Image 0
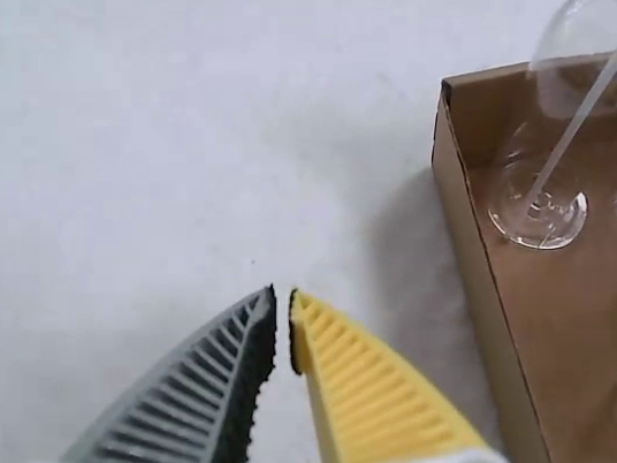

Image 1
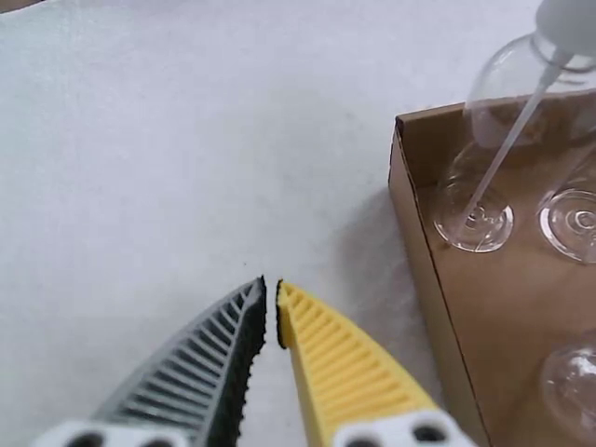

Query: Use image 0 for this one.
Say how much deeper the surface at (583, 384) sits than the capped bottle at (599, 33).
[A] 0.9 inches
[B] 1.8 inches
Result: B
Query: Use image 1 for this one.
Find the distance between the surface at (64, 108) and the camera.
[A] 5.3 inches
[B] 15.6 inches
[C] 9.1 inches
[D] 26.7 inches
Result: C
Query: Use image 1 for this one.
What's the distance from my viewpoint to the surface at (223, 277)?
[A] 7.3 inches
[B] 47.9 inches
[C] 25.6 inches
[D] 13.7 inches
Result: A
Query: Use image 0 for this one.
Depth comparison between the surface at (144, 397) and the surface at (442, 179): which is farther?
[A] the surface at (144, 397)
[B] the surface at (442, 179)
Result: B
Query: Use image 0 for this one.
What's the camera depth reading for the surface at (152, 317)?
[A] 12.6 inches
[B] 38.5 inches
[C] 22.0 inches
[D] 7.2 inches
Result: D
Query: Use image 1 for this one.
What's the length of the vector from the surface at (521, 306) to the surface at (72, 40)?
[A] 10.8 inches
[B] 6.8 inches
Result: A
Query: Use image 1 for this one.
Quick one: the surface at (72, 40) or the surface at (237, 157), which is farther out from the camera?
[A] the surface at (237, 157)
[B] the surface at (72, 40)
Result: B
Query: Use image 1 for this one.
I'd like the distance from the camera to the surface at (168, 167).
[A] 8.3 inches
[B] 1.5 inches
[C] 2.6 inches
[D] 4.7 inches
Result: A
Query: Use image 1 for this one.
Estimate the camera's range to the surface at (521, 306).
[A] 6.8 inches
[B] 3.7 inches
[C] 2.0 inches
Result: A
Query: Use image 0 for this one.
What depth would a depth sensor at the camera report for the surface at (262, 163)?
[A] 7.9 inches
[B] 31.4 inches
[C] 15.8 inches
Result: A
